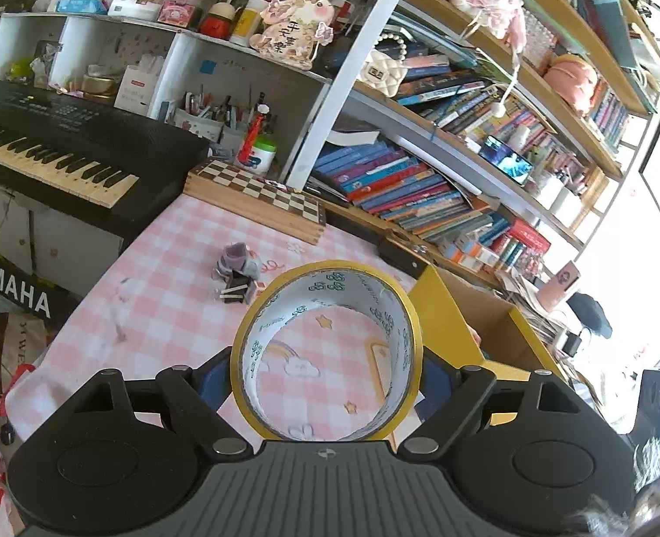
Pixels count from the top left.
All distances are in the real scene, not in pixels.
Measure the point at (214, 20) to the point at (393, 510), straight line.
851 mm
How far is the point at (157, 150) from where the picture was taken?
568 mm
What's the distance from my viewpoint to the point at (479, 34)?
570 mm
